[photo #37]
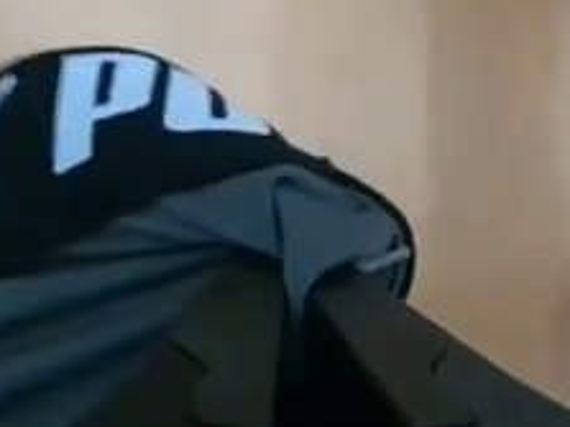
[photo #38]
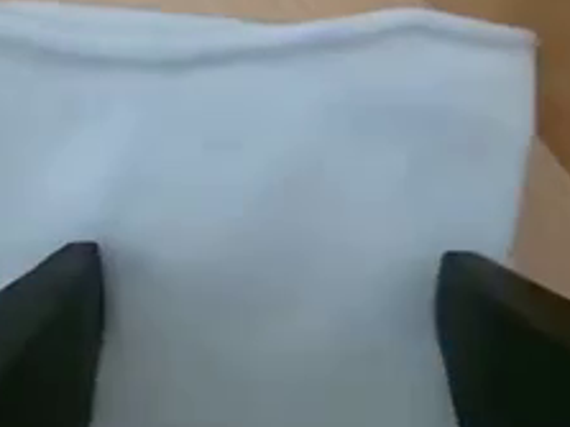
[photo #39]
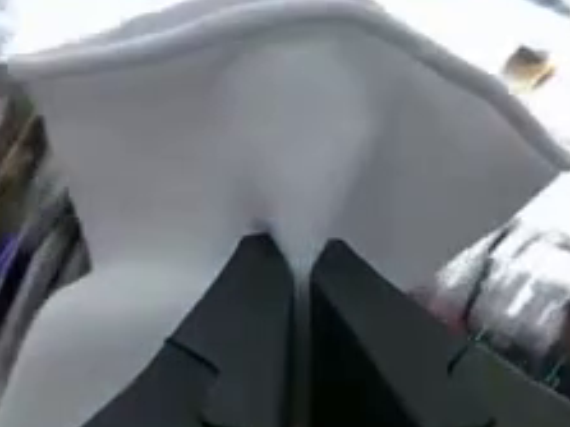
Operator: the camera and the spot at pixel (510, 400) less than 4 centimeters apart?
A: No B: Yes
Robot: A
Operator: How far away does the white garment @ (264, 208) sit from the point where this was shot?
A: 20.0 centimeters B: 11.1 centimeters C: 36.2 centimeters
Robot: B
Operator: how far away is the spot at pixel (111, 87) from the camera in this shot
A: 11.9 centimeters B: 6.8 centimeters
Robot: A
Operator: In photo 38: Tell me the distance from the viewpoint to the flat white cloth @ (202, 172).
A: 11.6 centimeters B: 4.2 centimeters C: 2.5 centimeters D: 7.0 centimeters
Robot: A
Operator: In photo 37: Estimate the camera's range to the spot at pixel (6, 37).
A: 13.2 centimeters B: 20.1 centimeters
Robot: B
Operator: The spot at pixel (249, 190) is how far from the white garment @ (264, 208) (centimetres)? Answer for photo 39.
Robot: 0.3 centimeters.
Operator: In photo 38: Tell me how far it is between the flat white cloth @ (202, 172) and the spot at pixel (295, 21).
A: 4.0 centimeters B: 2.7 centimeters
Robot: B
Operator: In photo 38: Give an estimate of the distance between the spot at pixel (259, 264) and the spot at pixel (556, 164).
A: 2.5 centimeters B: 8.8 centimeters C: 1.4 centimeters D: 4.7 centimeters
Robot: D
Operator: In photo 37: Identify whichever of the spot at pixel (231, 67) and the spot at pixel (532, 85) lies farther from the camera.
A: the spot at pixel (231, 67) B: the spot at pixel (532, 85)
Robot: B
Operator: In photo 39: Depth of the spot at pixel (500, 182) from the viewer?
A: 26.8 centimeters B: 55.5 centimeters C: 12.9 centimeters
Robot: C
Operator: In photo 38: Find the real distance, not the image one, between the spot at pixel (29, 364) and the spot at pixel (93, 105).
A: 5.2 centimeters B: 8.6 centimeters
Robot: A
